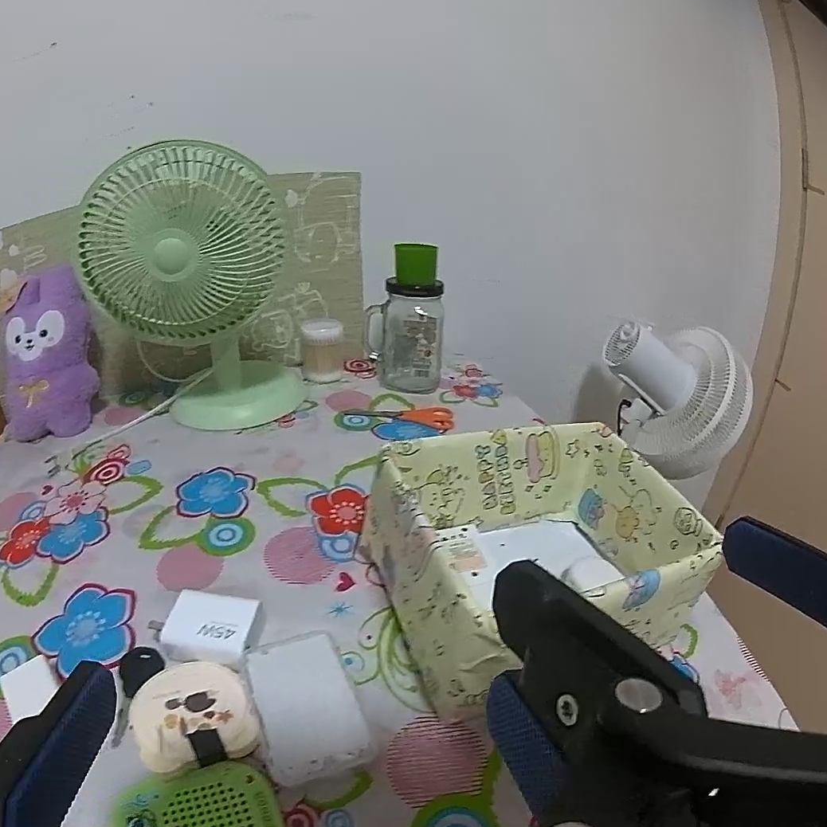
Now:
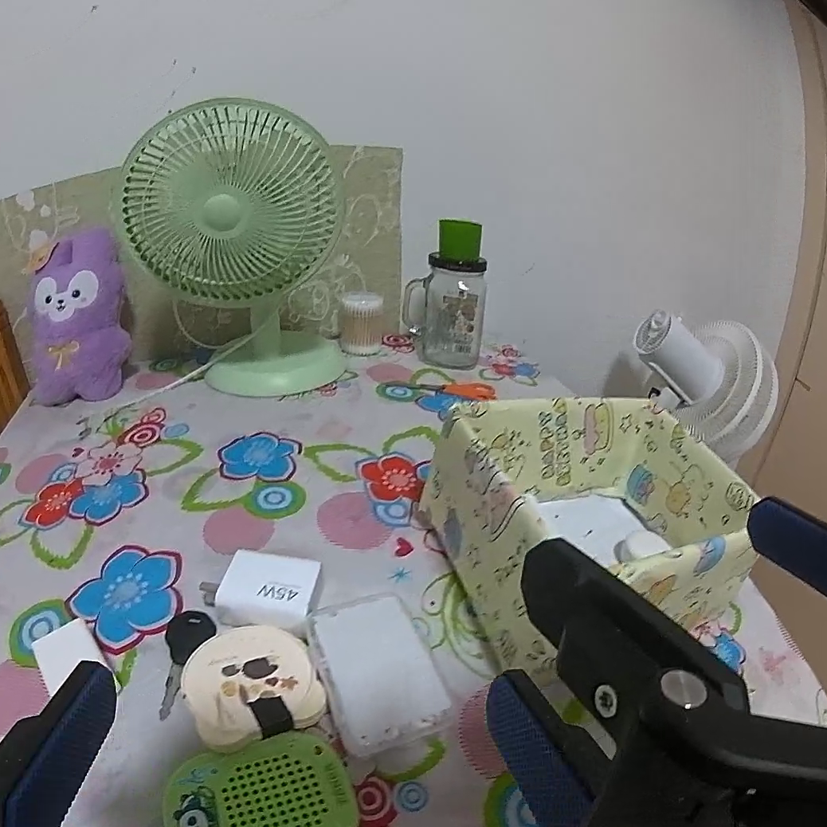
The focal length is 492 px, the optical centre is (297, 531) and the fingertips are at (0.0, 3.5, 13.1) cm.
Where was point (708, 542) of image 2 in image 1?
[639, 577]
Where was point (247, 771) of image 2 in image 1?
[185, 797]
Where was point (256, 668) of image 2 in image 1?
[196, 702]
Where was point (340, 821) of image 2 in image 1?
out of view
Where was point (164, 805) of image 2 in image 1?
[112, 825]
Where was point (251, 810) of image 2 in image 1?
out of view
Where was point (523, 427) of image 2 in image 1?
[459, 461]
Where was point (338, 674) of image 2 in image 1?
[266, 709]
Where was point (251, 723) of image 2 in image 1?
[188, 753]
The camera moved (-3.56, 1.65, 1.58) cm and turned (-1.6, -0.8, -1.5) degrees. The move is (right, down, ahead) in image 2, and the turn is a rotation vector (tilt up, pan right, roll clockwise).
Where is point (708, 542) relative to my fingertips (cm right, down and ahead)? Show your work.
Same point in image 1: (639, 577)
Lens distortion: too large to triangulate
Depth ~ 18.6 cm
Right of the camera ~ 21.1 cm
Down from the camera ~ 0.6 cm
Offset = (right, down, depth) - fingertips = (21.1, 0.6, 18.6) - (0.0, 3.5, 13.1) = (21.1, -2.9, 5.5) cm
Between the fingers? no
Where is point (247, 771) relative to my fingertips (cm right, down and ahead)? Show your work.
Same point in image 1: (185, 797)
Lens distortion: too large to triangulate
Depth ~ 21.8 cm
Right of the camera ~ -2.4 cm
Down from the camera ~ 11.7 cm
Offset = (right, down, depth) - fingertips = (-2.4, 11.7, 21.8) - (0.0, 3.5, 13.1) = (-2.4, 8.2, 8.7) cm
Between the fingers? no
